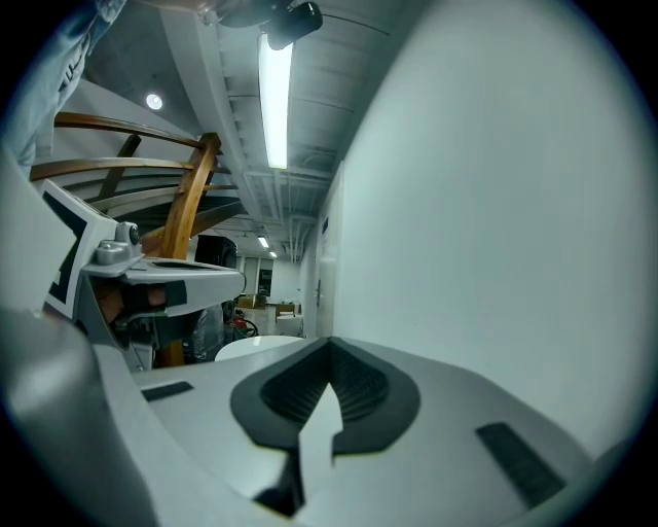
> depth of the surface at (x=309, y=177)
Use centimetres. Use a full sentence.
From the lens, the surface at (x=309, y=177) is about 112.9 centimetres away.
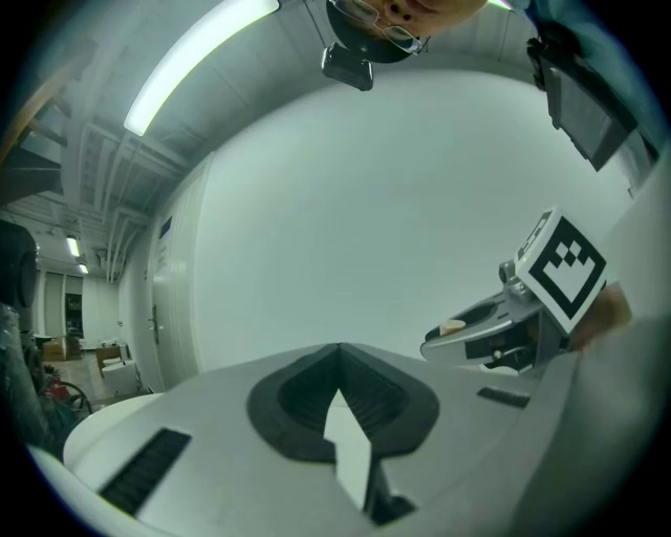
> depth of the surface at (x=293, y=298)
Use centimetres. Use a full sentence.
From the lens, the surface at (x=293, y=298) is about 35.2 centimetres away.
